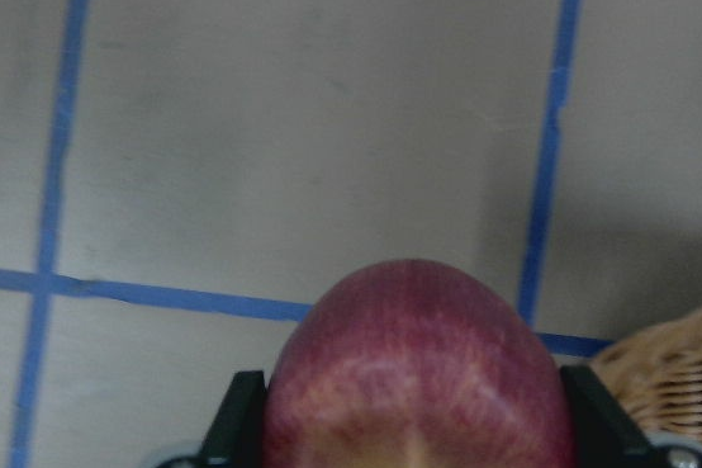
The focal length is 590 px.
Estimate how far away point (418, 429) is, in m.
0.125
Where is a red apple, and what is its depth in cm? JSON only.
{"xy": [412, 378], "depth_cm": 12.8}
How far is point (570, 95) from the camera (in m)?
0.295
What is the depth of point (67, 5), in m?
0.283
